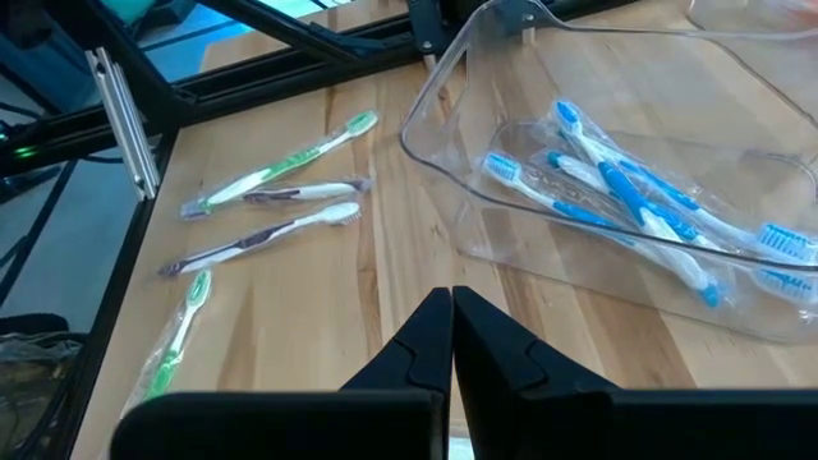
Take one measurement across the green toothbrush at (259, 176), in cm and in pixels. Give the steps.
True size ≈ 20.7 cm
Edge pixels: (182, 216), (377, 116)
Size in the image = √((377 - 182)² + (216 - 116)²) = 219 px
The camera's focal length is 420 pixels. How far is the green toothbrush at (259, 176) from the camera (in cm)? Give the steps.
Depth = focal length · true size / size in the image = 420 · 20.7 / 219 = 39.7 cm
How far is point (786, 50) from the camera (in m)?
0.344
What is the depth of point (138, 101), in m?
0.439
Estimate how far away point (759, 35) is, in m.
0.361
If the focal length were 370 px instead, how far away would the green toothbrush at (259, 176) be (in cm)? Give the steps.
Depth = focal length · true size / size in the image = 370 · 20.7 / 219 = 35.0 cm
